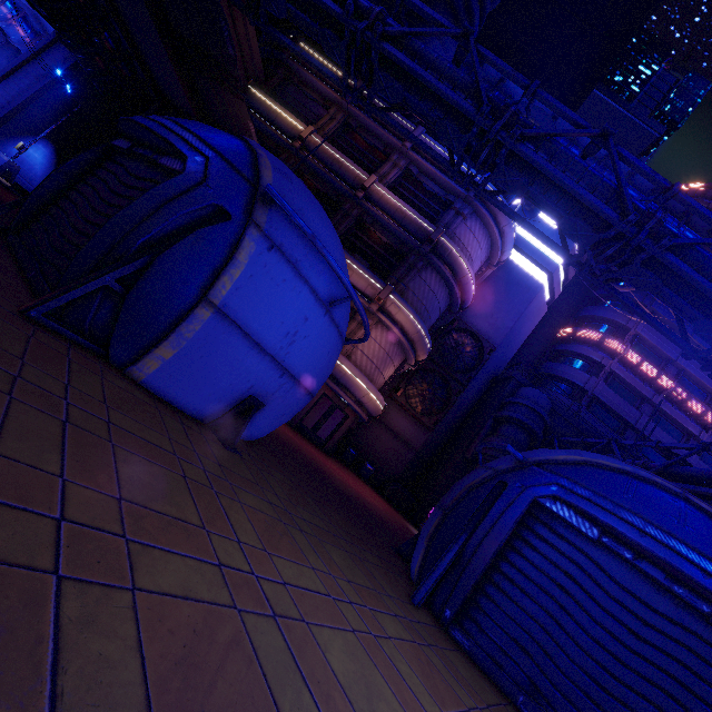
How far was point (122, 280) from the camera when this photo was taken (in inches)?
213

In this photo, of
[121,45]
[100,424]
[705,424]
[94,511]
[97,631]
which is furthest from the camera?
[705,424]

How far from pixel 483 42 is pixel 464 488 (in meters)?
64.5

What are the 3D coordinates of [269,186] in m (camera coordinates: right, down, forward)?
(-1.41, -2.77, 5.82)

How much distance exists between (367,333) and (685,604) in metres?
7.41

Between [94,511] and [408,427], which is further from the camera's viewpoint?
[408,427]

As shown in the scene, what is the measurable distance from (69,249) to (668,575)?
11630 mm

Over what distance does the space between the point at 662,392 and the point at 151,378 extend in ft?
133

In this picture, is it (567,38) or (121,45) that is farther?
(567,38)

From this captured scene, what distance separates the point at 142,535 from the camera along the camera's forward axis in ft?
8.65

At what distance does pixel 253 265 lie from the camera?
5957 mm

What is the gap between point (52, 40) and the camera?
21234 mm

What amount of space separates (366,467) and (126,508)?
23908 millimetres

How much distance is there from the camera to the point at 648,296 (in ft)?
111

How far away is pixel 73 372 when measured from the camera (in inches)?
167

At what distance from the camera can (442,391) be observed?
90.5ft

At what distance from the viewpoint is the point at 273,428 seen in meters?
8.45

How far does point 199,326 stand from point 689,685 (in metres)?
9.31

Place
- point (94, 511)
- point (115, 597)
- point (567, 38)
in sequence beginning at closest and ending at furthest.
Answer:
point (115, 597), point (94, 511), point (567, 38)

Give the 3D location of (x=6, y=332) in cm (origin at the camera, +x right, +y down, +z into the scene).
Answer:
(-377, -26, 383)

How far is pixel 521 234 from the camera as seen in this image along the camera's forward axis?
102 feet

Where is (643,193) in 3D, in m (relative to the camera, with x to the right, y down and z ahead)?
(24.80, -14.06, 30.70)
